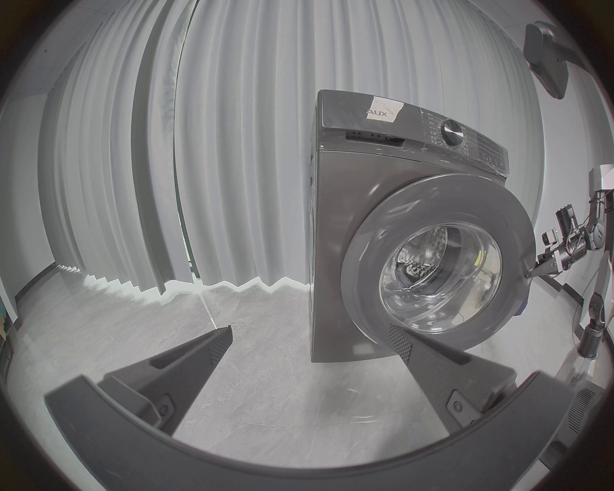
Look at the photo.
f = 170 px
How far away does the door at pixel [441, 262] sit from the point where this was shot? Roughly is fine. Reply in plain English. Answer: 46 cm from the camera.
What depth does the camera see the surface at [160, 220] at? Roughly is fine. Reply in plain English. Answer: The camera is 76 cm from the surface at [160, 220].
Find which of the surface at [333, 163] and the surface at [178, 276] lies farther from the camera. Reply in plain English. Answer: The surface at [178, 276] is the farther one.
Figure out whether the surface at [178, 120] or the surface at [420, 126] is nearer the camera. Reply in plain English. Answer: The closer one is the surface at [420, 126].
